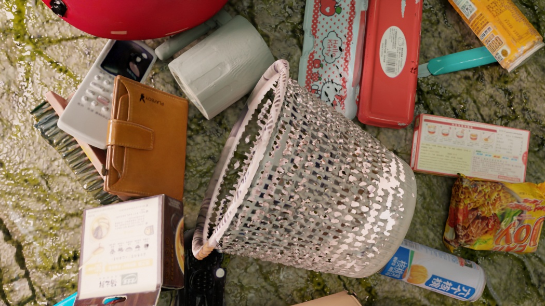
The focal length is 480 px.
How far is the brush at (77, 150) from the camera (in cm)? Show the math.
Edges: (45, 93), (120, 201)
Physical size across the line of sight ≈ 15.5 cm
Size in pixels = sqrt((120 - 45)^2 + (201 - 93)^2) = 131 px
Depth = focal length * physical size / size in pixels = 480 * 15.5 / 131 = 56.8 cm
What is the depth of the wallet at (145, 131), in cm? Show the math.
Edges: (131, 80), (123, 199)
Physical size across the line of sight ≈ 13.9 cm
Size in pixels = sqrt((131 - 123)^2 + (199 - 80)^2) = 119 px
Depth = focal length * physical size / size in pixels = 480 * 13.9 / 119 = 56.1 cm
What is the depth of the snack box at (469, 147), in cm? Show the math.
Edges: (412, 141), (527, 157)
Physical size across the line of sight ≈ 15.7 cm
Size in pixels = sqrt((527 - 412)^2 + (157 - 141)^2) = 116 px
Depth = focal length * physical size / size in pixels = 480 * 15.7 / 116 = 65.0 cm
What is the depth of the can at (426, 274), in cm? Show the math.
Edges: (391, 257), (484, 287)
Physical size across the line of sight ≈ 12.6 cm
Size in pixels = sqrt((484 - 391)^2 + (287 - 257)^2) = 98 px
Depth = focal length * physical size / size in pixels = 480 * 12.6 / 98 = 61.7 cm
